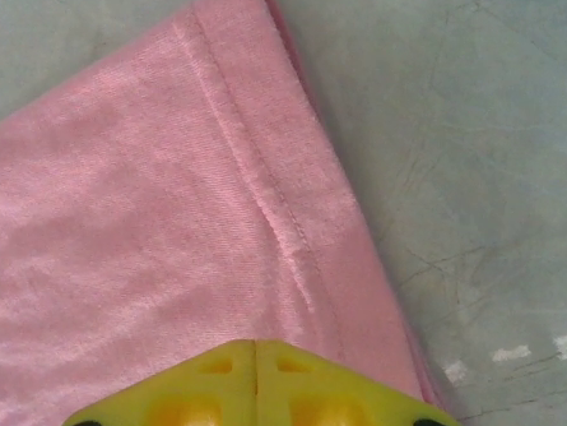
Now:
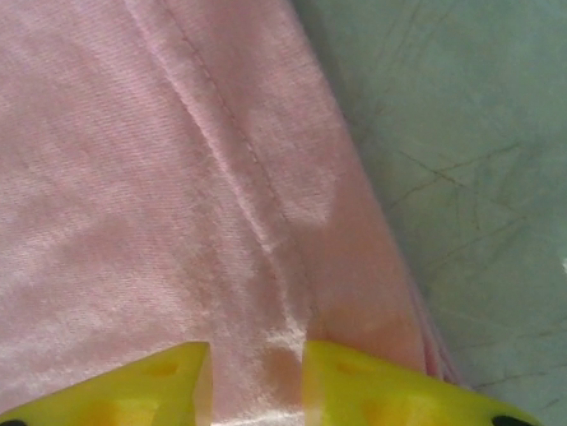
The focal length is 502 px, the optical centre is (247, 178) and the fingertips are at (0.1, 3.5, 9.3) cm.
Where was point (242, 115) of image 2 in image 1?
[303, 222]
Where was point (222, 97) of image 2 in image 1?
[291, 211]
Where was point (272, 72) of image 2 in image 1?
[323, 197]
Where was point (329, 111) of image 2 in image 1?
[358, 221]
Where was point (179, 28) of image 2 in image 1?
[267, 169]
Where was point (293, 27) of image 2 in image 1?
[338, 170]
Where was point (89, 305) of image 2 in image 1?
[175, 353]
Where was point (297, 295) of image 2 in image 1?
[330, 346]
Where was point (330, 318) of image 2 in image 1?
[352, 362]
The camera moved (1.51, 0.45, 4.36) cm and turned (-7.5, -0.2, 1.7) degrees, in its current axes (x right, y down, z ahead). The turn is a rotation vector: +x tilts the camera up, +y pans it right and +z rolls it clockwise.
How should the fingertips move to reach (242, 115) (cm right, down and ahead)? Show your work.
Same point in image 1: (303, 222)
Lens distortion: small
Corrected for the turn = (303, 222) rotated by (7.5, 0.2, -1.7) degrees = (305, 154)
Shift in x = 305 − 242 = 63 px
Pixels from centre = 305 − 247 = 58 px
Depth = (focal length × move right − pixels from centre × move ahead) ÷ shift = (502 × 1.51 − 58 × 4.36) ÷ 63 = (758.02 − 252.88) ÷ 63 = 505.14 ÷ 63 = 8.0 cm
Right of the camera = (x − centre x) × depth ÷ focal length = (242 − 247) × 8.0 ÷ 502 = -0.1 cm
Down from the camera = (y − centre y) × depth ÷ focal length = (115 − 178) × 8.0 ÷ 502 = -1.0 cm
From the fingertips = (right, down, depth) − fingertips = (-0.1, -1.0, 8.0) − (0.1, 3.5, 9.3) = (-0.2, -4.5, -1.3) cm
Between the fingers? no
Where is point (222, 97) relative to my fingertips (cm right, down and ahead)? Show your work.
Same point in image 1: (291, 211)
Lens distortion: small
Corrected for the turn = (291, 211) rotated by (7.5, 0.2, -1.7) degrees = (293, 144)
Shift in x = 293 − 222 = 71 px
Pixels from centre = 293 − 247 = 46 px
Depth = (focal length × move right − pixels from centre × move ahead) ÷ shift = (502 × 1.51 − 46 × 4.36) ÷ 71 = (758.02 − 200.56) ÷ 71 = 557.46 ÷ 71 = 7.9 cm
Right of the camera = (x − centre x) × depth ÷ focal length = (222 − 247) × 7.9 ÷ 502 = -0.4 cm
Down from the camera = (y − centre y) × depth ÷ focal length = (97 − 178) × 7.9 ÷ 502 = -1.3 cm
From the fingertips = (right, down, depth) − fingertips = (-0.4, -1.3, 7.9) − (0.1, 3.5, 9.3) = (-0.5, -4.8, -1.4) cm
Between the fingers? no
